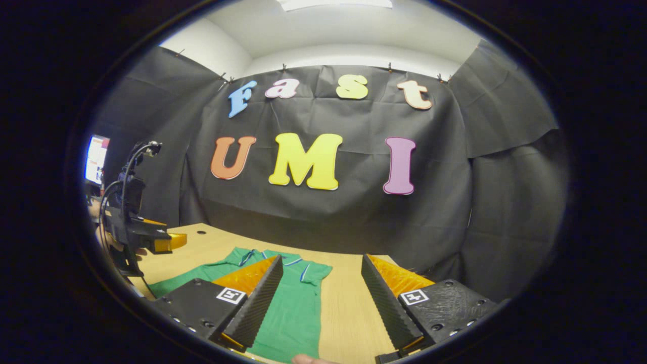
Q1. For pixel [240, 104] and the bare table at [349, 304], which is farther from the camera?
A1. Pixel [240, 104].

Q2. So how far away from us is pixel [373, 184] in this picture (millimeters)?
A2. 711 mm.

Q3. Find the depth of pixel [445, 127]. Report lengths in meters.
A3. 0.671 m.

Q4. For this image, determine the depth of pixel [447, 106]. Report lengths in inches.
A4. 26.4 in.

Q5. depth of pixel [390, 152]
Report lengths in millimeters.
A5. 706 mm.

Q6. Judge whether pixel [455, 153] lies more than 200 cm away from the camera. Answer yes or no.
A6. No.

